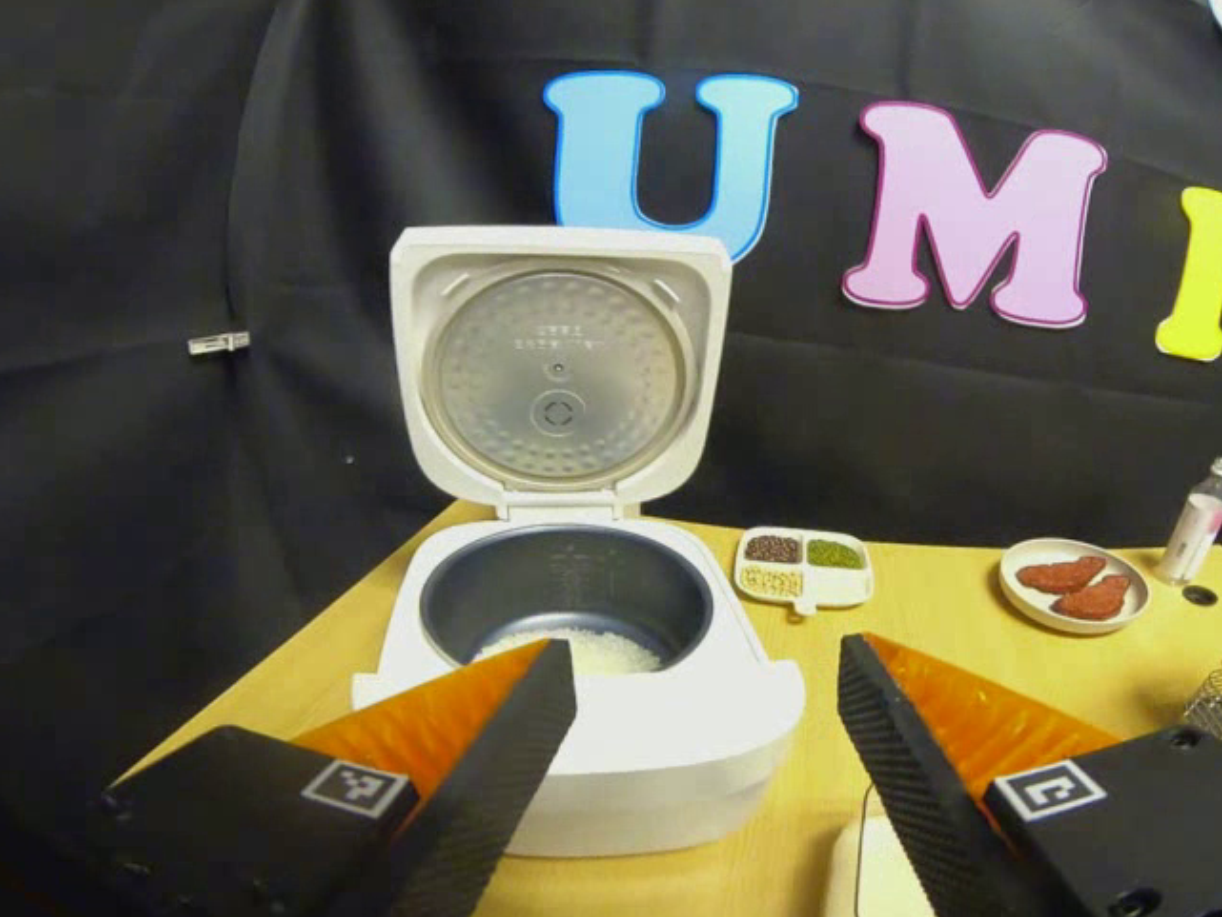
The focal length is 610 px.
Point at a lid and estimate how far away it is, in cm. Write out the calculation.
Position in the image: (555, 317)
Edge pixels: (399, 366), (717, 366)
Span in the image = 717 - 399 = 318 px
True span ≈ 24.0 cm
Depth = focal length · true span / span in the image = 610 · 24.0 / 318 = 46.0 cm
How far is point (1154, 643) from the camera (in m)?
0.48
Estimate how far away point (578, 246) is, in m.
0.39
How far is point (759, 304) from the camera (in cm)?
77.3
